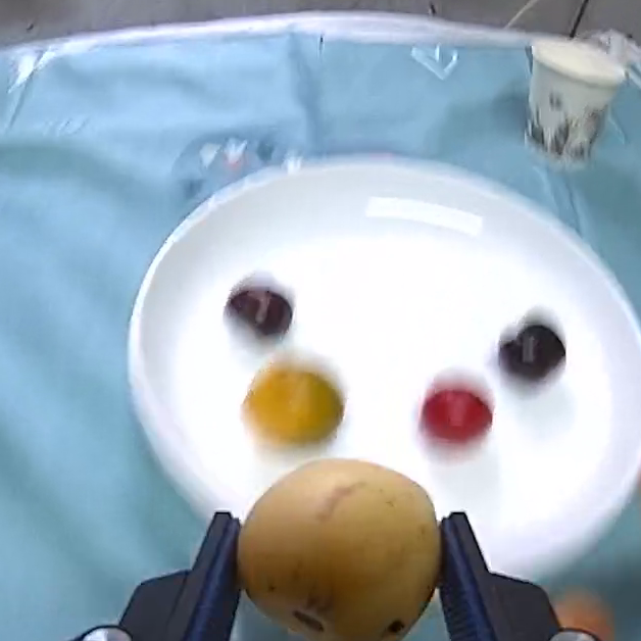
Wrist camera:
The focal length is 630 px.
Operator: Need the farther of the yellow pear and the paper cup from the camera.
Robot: the paper cup
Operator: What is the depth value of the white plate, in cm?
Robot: roughly 33.2 centimetres
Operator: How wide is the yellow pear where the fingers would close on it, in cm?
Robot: roughly 3.6 centimetres
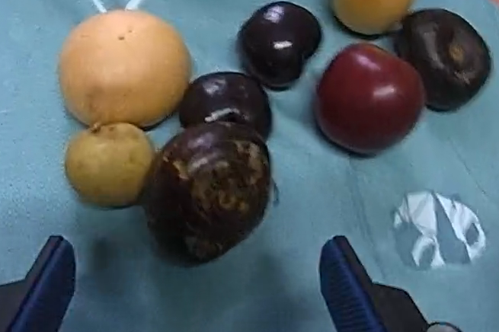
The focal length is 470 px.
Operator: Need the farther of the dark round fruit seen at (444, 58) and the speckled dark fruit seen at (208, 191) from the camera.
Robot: the dark round fruit
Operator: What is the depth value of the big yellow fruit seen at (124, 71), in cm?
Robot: roughly 14.4 centimetres
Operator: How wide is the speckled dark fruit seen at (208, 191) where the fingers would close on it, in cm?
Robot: roughly 4.1 centimetres
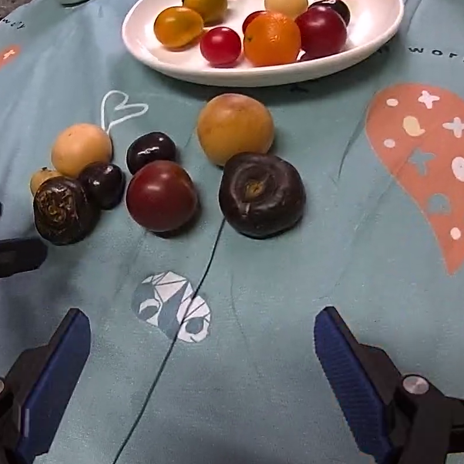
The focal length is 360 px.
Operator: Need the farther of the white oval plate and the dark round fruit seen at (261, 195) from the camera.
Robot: the white oval plate
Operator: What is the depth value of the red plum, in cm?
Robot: roughly 18.6 centimetres
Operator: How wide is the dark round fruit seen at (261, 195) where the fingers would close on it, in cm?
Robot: roughly 4.6 centimetres
